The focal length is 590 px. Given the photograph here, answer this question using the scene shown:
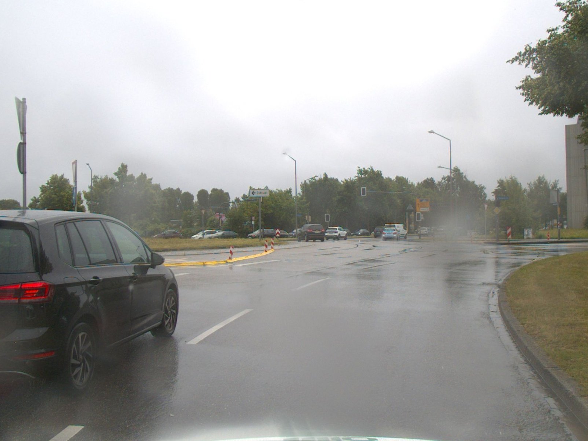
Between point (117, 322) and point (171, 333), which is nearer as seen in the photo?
point (117, 322)

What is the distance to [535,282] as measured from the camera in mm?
13167

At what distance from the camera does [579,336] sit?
7.20m

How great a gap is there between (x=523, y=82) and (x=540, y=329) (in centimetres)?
811

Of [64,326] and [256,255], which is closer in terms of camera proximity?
[64,326]

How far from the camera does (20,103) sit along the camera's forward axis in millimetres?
11504

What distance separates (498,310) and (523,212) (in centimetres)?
5476

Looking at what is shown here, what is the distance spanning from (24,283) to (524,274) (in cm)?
1361

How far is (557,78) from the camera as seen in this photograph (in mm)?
12185

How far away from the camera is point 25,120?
11.6 meters

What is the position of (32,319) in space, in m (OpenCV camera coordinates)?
(-1.94, 0.70, 4.43)

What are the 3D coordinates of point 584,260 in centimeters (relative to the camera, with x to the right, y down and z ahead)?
(1004, 132, 2041)

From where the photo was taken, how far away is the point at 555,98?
1271 centimetres

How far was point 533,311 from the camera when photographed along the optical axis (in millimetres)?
9133

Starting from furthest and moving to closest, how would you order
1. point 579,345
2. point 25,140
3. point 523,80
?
point 523,80 → point 25,140 → point 579,345

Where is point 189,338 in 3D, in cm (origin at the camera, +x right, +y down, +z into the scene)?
(-138, 149, 785)

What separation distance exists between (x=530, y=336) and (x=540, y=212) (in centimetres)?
5715

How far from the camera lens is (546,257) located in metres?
21.6

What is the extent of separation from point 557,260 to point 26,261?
1958cm

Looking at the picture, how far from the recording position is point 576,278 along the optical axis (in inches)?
569

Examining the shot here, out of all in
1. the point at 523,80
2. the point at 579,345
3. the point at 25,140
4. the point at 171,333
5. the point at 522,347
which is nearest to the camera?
the point at 579,345

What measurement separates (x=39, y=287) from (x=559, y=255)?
21767 mm

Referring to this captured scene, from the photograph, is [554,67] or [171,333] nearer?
[171,333]
